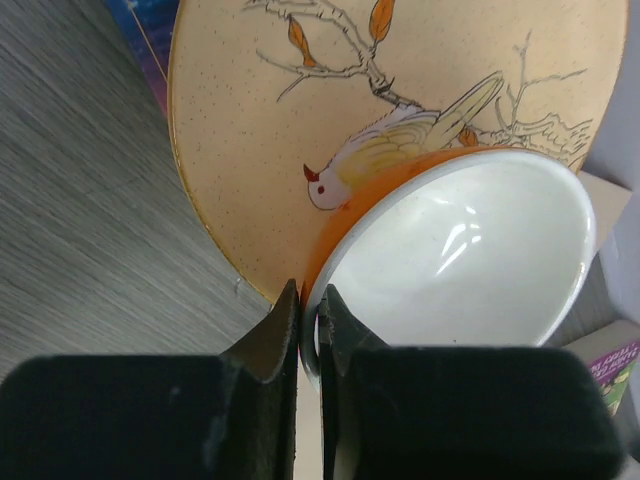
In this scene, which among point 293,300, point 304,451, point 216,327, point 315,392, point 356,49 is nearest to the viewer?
point 293,300

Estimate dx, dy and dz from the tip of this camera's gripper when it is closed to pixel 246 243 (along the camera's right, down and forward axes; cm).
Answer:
(-2.5, -1.8, 0.2)

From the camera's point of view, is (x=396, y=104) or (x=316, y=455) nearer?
(x=396, y=104)

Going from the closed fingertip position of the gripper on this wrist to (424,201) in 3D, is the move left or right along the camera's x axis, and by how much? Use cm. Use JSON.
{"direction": "right", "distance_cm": 4.6}

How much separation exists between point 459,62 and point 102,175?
0.160m

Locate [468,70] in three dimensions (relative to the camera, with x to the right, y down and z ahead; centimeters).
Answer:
(6.4, -7.5, 17.0)

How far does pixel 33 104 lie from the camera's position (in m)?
0.147

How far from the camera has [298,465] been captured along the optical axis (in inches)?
11.47

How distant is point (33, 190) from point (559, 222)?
8.17 inches

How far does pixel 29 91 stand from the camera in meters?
0.145

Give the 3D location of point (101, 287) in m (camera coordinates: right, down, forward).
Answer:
(-0.104, 0.022, 0.185)

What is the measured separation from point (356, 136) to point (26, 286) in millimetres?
159

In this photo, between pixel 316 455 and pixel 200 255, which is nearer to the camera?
pixel 200 255

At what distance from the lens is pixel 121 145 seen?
164mm

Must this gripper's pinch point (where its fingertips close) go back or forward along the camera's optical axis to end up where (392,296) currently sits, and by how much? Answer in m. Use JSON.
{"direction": "forward", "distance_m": 0.029}

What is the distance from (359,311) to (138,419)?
146 mm

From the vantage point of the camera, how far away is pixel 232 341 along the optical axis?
0.227 metres

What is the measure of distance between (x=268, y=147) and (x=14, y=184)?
0.341 ft

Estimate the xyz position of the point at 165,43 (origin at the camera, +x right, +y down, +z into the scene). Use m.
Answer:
(-0.053, -0.067, 0.132)

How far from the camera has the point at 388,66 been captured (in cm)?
15.6

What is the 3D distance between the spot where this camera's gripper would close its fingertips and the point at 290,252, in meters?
0.025

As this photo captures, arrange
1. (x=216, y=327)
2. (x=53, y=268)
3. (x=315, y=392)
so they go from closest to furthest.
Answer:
(x=53, y=268) → (x=216, y=327) → (x=315, y=392)

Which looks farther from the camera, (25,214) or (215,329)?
(215,329)

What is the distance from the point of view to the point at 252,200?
0.494ft

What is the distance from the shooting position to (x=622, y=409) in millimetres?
512

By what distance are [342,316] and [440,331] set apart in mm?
88

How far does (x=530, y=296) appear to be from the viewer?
0.166m
